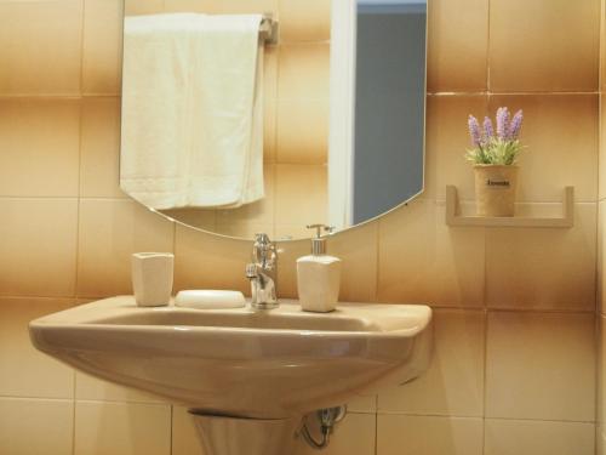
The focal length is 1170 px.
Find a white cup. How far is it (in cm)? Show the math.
Pixel: (152, 278)
Edges: (152, 306), (153, 252)
Span in the image = √((153 − 152)² + (306 − 252)²) = 54 px
True span ≈ 10.0 cm
Distance = focal length × true span / span in the image = 1170 × 10.0 / 54 = 216.7 cm
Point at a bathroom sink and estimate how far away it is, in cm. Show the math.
Pixel: (244, 351)
Edges: (33, 340), (426, 358)
Span in the image = √((426 − 33)² + (358 − 340)²) = 393 px
True span ≈ 62.6 cm
Distance = focal length × true span / span in the image = 1170 × 62.6 / 393 = 186.4 cm
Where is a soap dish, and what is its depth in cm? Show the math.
Pixel: (210, 299)
Edges: (175, 299), (245, 301)
Span in the image = √((245 − 175)² + (301 − 299)²) = 70 px
True span ≈ 13.1 cm
Distance = focal length × true span / span in the image = 1170 × 13.1 / 70 = 219.0 cm
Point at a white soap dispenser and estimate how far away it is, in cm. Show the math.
Pixel: (318, 276)
Edges: (318, 225), (319, 312)
Span in the image = √((319 − 318)² + (312 − 225)²) = 87 px
True span ≈ 16.0 cm
Distance = focal length × true span / span in the image = 1170 × 16.0 / 87 = 215.2 cm
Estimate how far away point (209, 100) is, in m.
2.352
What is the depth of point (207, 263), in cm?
235.3
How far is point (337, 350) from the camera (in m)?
1.812
